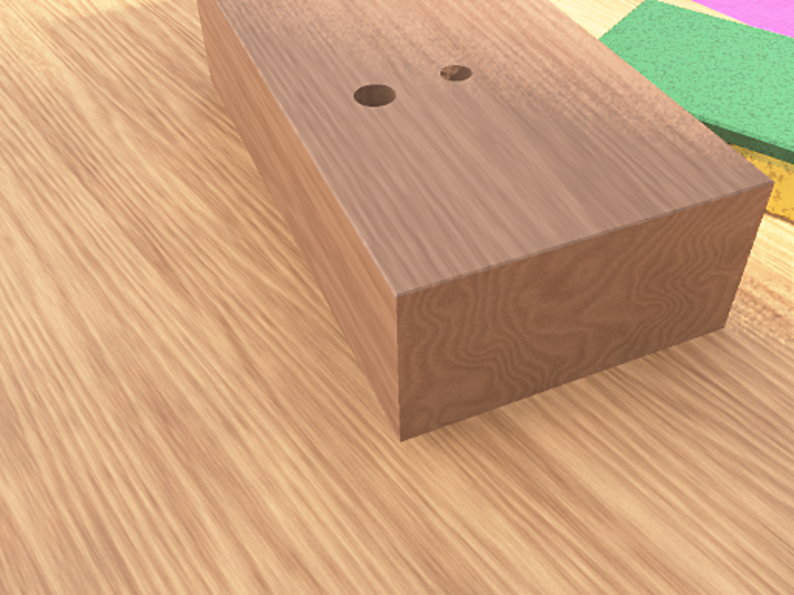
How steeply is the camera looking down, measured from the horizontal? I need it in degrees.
roughly 44°
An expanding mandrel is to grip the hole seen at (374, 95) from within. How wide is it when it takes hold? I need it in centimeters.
roughly 1.2 centimeters
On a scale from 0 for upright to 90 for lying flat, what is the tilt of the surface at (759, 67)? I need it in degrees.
roughly 90°
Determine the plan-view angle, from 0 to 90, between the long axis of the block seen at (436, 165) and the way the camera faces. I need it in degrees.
roughly 22°
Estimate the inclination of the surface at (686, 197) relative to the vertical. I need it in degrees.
roughly 89°
